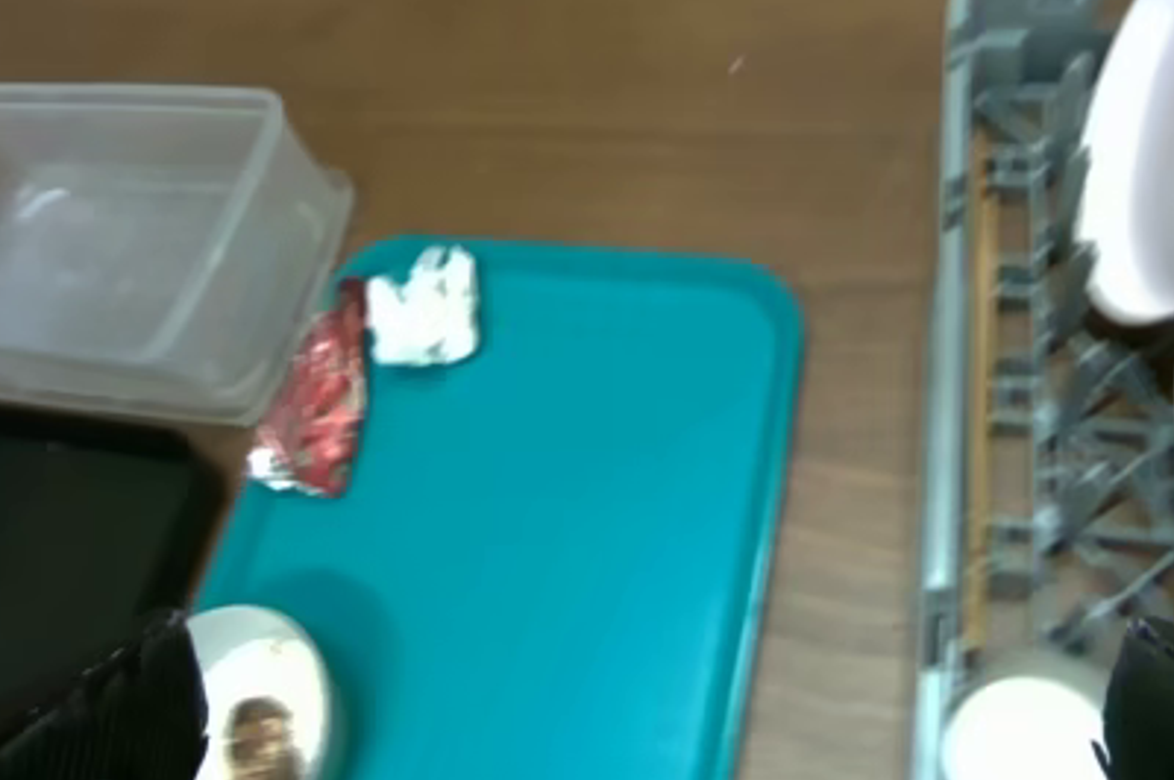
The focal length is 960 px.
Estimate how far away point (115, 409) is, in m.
0.612
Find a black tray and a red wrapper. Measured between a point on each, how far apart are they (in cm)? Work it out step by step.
Black tray: at (7, 526), depth: about 58.7 cm
Red wrapper: at (300, 441), depth: about 54.2 cm
Gap across the image: about 20.9 cm
Depth gap = 58.7 - 54.2 = 4.5 cm
Total distance = sqrt(gap across the image^2 + depth gap^2) = sqrt(20.9^2 + 4.5^2) = 21.4 cm
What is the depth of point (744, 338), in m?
0.532
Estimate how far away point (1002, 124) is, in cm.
54.0
